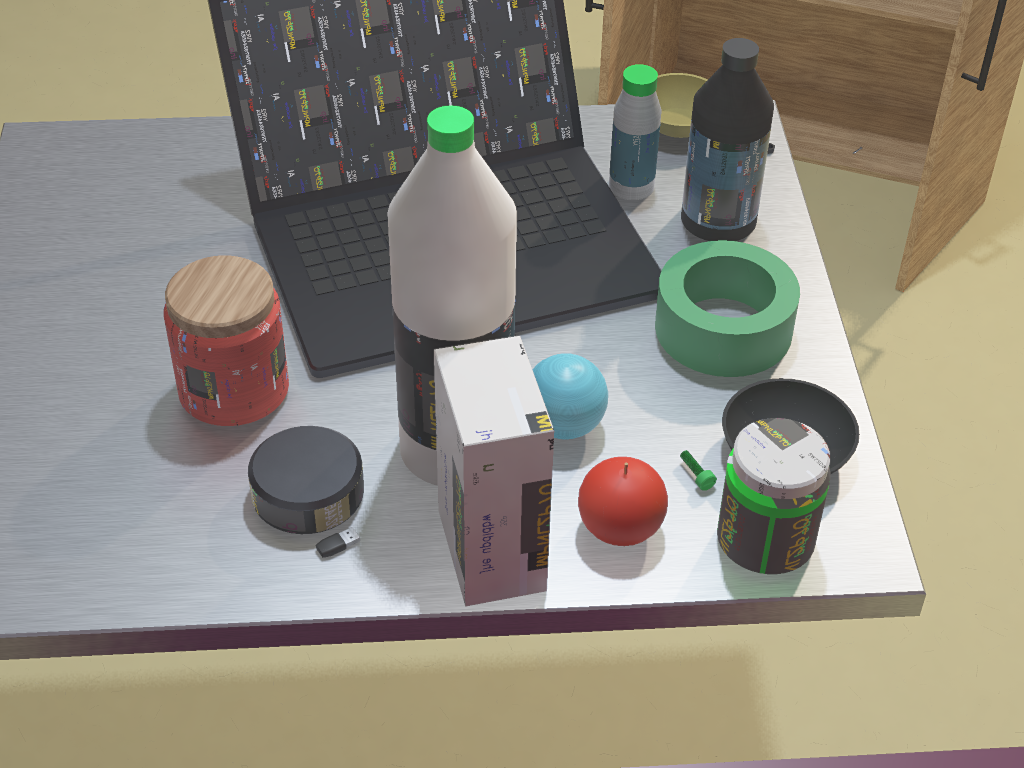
distance point <470, 514> and the jar near <774, 496>
(in metres) Number only. 0.21
Point <967, 276> is how far from the camera? (in metres) Number only. 2.65
What's the range from the camera to the box near <493, 469>? (in metres) Number only. 1.08
